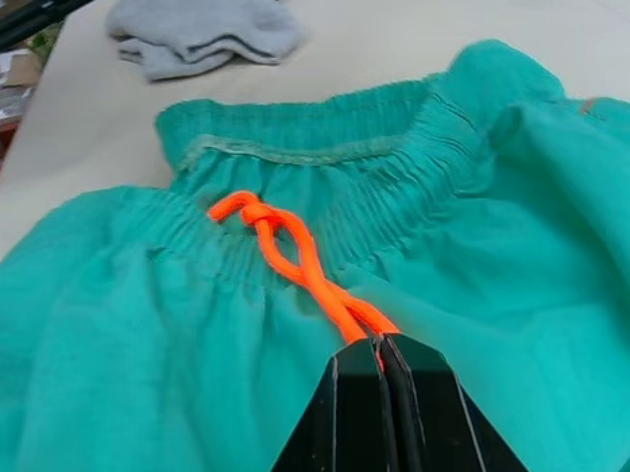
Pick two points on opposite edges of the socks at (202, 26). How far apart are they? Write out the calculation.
Actual size ≈ 14.4 cm
Edge pixels: (113, 39), (291, 14)
Size in pixels = √((291 - 113)² + (39 - 14)²) = 180 px
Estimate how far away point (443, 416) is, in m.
0.069
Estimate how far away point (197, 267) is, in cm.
18.0
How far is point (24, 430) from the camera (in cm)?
12.9
